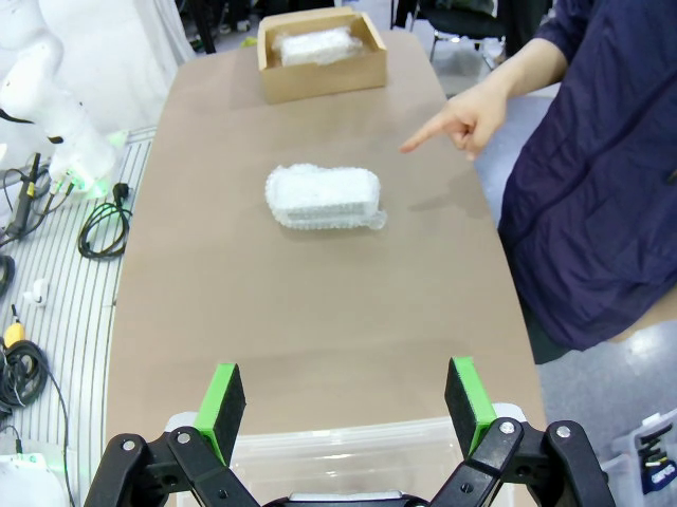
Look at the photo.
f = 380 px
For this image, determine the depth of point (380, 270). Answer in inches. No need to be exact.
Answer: Around 21 in.
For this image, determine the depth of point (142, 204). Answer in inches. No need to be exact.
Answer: Around 25 in.
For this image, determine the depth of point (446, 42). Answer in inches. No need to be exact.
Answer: Around 93 in.
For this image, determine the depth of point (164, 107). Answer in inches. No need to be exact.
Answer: Around 30 in.
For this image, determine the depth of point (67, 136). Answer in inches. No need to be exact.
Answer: Around 28 in.
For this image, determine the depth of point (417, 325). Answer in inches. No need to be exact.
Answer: Around 19 in.
